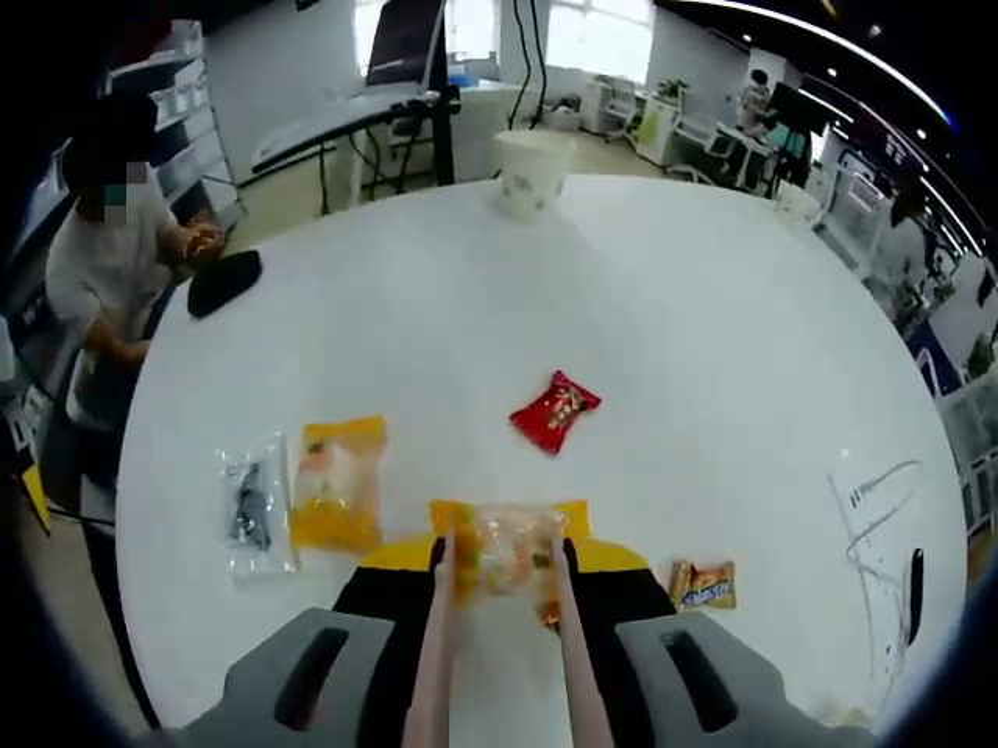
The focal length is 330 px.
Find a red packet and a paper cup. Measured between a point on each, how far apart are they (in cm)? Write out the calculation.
Red packet: at (555, 412), depth ≈ 16.9 cm
Paper cup: at (527, 170), depth ≈ 24.6 cm
Offset across the image ≈ 20.3 cm
Depth offset = 24.6 - 16.9 = 7.7 cm
Total distance = √(offset across the image² + depth offset²) = √(20.3² + 7.7²) = 21.7 cm
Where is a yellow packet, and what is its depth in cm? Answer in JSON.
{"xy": [340, 482], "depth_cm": 13.5}
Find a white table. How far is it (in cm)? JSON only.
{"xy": [702, 343], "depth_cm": 21.5}
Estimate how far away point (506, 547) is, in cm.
12.4
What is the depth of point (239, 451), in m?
0.158
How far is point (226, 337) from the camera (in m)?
0.210
